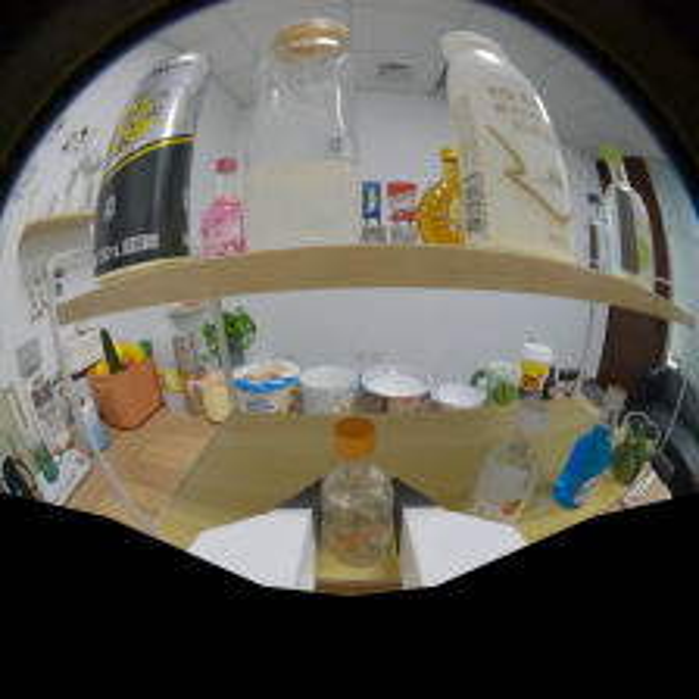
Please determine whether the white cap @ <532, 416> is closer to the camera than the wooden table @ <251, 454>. yes
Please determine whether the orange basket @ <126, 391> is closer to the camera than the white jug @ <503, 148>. no
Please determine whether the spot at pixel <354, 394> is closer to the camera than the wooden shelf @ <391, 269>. no
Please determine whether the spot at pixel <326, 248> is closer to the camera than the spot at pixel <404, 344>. yes
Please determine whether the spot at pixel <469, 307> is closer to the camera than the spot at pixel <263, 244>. no
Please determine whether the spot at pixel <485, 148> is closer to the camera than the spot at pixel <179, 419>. yes
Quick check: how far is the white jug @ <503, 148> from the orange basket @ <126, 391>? 69.9 centimetres
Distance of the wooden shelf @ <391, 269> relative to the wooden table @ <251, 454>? 23.0 centimetres
